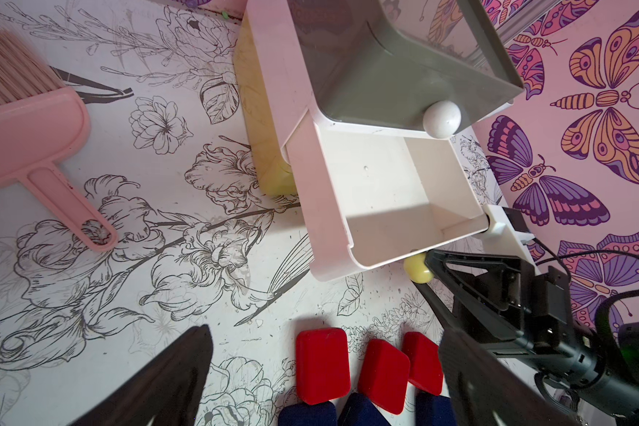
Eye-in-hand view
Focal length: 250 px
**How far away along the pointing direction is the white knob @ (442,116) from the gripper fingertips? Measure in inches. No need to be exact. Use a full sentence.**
Looking down the gripper's axis, the fingertips are behind the white knob @ (442,116) by 6 in.

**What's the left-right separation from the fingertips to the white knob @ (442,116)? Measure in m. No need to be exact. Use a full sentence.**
In the left-right direction, the white knob @ (442,116) is displaced from the claw by 0.09 m right.

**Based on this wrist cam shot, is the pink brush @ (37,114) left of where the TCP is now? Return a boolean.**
true

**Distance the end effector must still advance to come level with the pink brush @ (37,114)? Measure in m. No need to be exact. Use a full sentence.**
Only counting the approach direction, the pink brush @ (37,114) is forward of the fingertip plane by 0.15 m.

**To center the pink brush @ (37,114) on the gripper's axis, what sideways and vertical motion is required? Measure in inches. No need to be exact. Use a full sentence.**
The alignment correction needed for the pink brush @ (37,114) in the end effector's frame is 10 in left and 2 in up.

